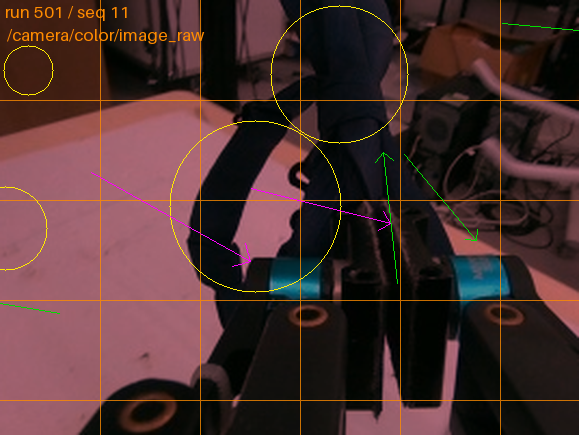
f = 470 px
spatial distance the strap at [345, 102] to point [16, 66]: 186 cm
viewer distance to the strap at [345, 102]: 12 cm
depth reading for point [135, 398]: 6 cm
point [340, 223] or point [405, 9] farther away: point [405, 9]
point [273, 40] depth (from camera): 268 cm
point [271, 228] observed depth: 43 cm
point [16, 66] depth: 166 cm
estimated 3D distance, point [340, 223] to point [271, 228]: 33 cm
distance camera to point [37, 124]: 180 cm
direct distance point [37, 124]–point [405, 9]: 243 cm
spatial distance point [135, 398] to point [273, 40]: 281 cm
